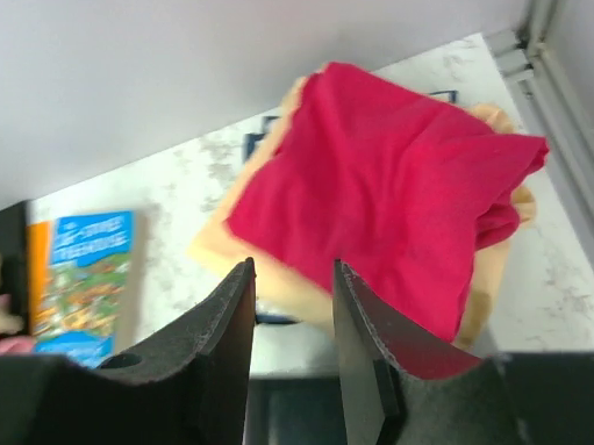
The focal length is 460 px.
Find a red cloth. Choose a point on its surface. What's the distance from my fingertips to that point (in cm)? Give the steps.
Where the fingertips would meet: pixel (292, 272), depth ≈ 14.9 cm
Red cloth: pixel (385, 179), depth ≈ 35.1 cm
Ahead = object depth − fingertip depth = 35.1 − 14.9 = 20.2 cm
Right of the fingertips ≈ 6.9 cm
Down from the fingertips ≈ -4.4 cm
Total distance = √(ahead² + right² + down²) = √(20.2² + 6.9² + (-4.4)²) = 21.8 cm
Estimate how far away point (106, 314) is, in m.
0.533
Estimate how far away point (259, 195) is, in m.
0.372
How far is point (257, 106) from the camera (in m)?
0.570
